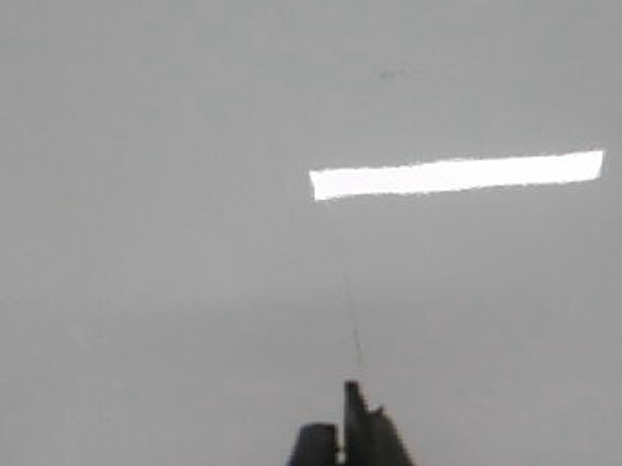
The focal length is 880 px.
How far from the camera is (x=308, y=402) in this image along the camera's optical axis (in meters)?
0.319

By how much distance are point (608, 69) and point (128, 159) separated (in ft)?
0.571

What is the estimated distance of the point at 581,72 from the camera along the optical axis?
1.020 ft

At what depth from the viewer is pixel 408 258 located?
12.41 inches

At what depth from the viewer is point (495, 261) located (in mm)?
313

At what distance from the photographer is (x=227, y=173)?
321 millimetres

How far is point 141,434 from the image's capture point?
1.066 ft

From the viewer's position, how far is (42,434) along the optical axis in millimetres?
328

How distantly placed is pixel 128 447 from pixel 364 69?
162mm

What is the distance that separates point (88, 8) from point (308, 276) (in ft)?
0.413

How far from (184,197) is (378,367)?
9.4 cm

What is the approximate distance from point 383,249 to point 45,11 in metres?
0.151

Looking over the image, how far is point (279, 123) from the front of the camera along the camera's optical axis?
0.320m

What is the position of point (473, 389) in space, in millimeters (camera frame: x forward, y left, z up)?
(314, -58, -56)

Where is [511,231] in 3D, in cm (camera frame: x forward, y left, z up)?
(31.2, -7.1, 0.1)

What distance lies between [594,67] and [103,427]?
0.716 feet

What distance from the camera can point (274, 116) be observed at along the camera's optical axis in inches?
12.60

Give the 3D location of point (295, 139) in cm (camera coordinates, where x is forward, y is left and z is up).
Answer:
(31.9, 0.5, 3.4)
